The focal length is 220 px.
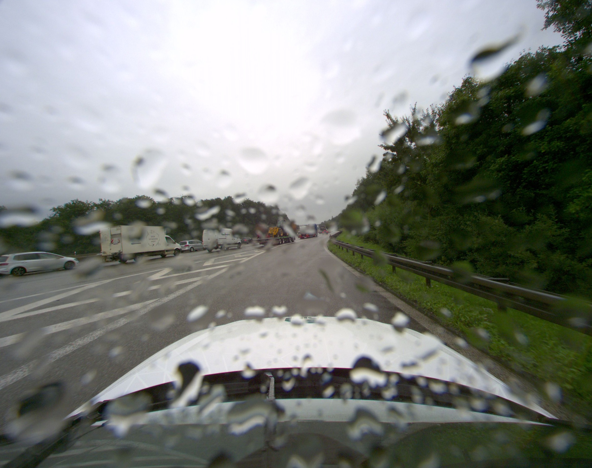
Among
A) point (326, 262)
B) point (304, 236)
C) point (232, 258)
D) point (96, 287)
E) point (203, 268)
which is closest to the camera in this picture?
point (96, 287)

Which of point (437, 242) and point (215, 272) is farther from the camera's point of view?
point (437, 242)

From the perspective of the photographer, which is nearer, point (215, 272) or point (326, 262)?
point (215, 272)

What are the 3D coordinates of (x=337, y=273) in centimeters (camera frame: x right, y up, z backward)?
(140, -150, -828)

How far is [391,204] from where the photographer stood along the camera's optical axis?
19.4 meters

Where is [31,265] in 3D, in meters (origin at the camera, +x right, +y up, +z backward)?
(-19.02, -2.27, -15.67)

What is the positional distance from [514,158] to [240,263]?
1175 cm

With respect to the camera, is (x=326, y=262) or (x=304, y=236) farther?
(x=304, y=236)

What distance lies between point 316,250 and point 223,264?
8.94 m

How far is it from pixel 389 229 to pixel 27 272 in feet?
85.6

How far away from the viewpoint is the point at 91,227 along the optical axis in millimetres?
71254

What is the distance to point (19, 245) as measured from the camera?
224 feet

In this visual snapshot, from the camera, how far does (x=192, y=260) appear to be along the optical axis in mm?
15140

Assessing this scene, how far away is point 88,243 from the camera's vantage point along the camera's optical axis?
7133 centimetres

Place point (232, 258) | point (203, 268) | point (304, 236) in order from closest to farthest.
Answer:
point (203, 268)
point (232, 258)
point (304, 236)

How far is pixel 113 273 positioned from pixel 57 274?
10.9 metres

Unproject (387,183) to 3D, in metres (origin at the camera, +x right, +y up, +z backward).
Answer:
(7.17, 4.02, -18.25)

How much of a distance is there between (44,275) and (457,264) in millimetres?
26746

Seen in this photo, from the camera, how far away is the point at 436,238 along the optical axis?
12.2 m

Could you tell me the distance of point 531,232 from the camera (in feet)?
17.7

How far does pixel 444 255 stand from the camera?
38.2 ft

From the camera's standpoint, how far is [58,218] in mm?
70178

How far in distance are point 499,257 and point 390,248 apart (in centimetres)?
1041
